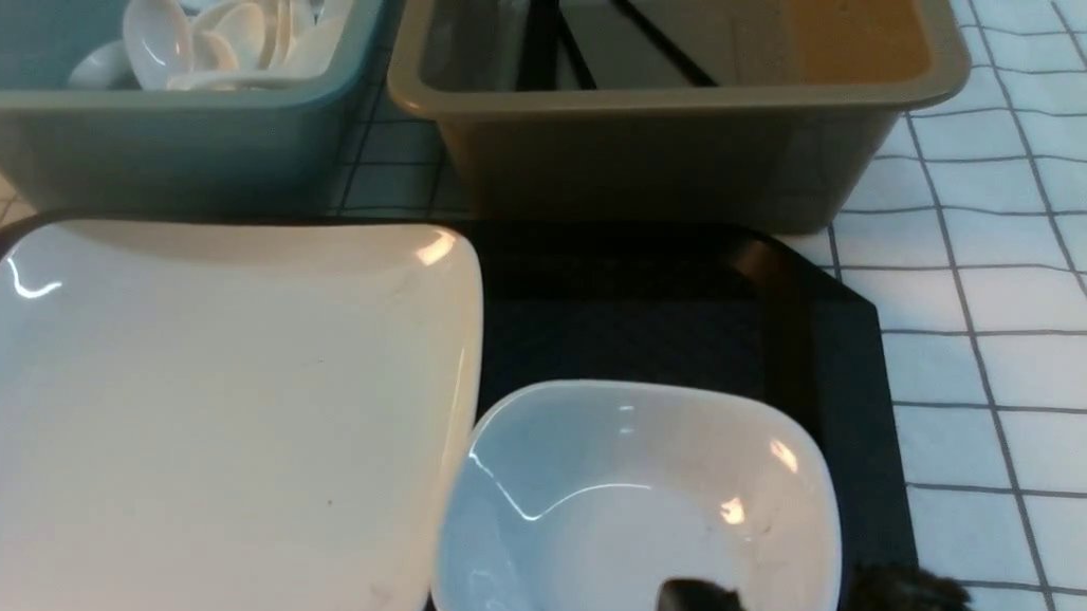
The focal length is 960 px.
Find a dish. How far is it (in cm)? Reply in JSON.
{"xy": [611, 529], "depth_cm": 35.1}
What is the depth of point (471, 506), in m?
0.341
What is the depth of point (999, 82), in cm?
51.7
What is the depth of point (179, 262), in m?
0.469
